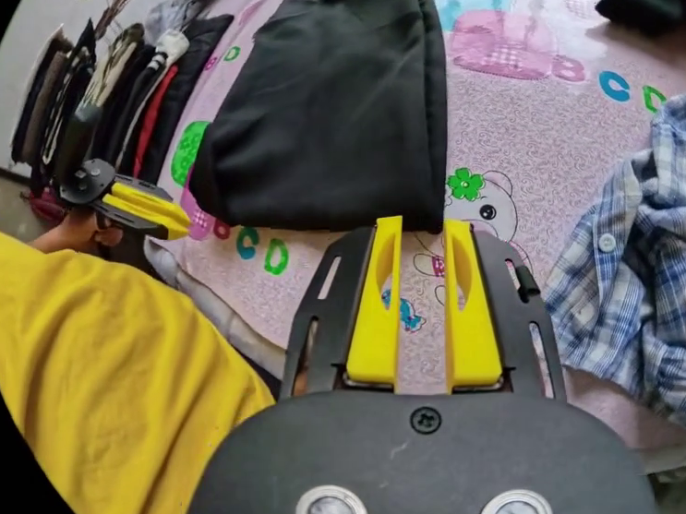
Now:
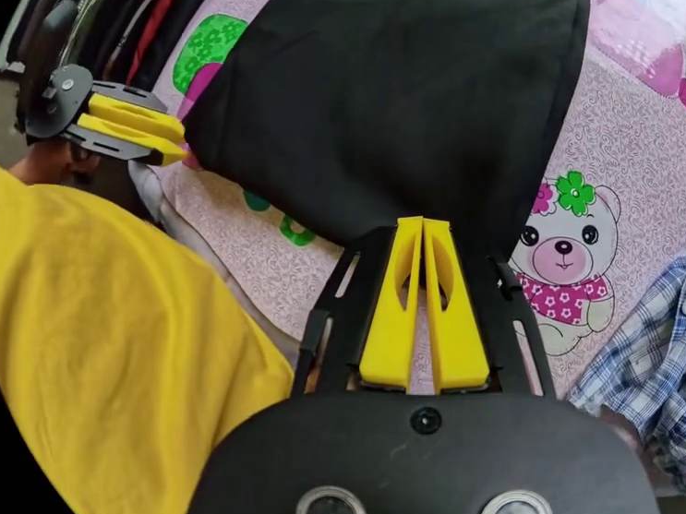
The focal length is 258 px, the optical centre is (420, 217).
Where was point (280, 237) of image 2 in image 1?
[264, 273]
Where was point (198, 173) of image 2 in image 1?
[201, 242]
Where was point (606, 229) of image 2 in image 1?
[501, 204]
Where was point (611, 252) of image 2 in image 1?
[513, 220]
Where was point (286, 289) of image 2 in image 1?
[272, 309]
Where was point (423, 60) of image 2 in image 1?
[334, 126]
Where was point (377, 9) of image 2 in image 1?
[301, 98]
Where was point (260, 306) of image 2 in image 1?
[256, 329]
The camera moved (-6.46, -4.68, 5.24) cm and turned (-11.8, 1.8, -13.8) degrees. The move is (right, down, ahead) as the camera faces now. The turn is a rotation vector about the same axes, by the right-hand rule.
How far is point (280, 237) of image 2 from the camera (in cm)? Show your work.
Same point in image 1: (264, 273)
Lens distortion: too large to triangulate
Depth by eye ≈ 18.1 cm
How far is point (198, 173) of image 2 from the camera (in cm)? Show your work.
Same point in image 1: (201, 242)
Lens distortion: too large to triangulate
Depth by eye ≈ 20.1 cm
